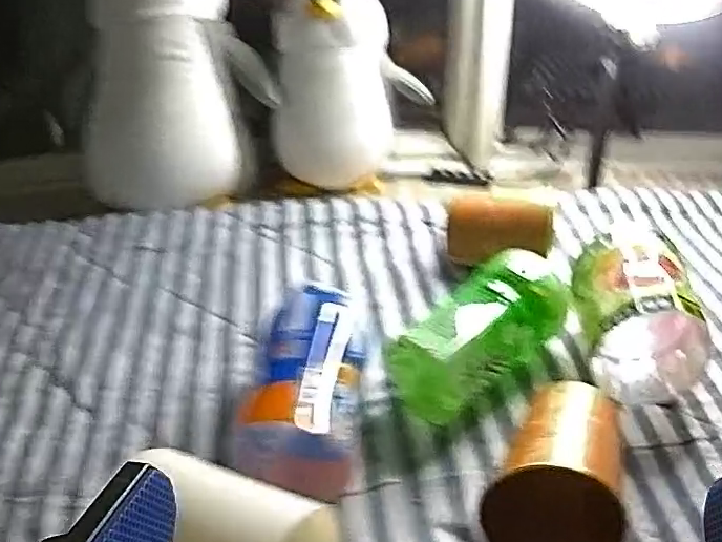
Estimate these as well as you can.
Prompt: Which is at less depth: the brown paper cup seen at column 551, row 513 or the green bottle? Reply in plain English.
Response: It looks like the brown paper cup is nearer.

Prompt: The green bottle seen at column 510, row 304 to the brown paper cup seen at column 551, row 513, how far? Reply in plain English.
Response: Roughly 0.137 m.

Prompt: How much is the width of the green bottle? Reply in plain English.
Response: Something like 0.060 m.

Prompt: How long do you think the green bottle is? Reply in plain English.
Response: Probably 0.135 m.

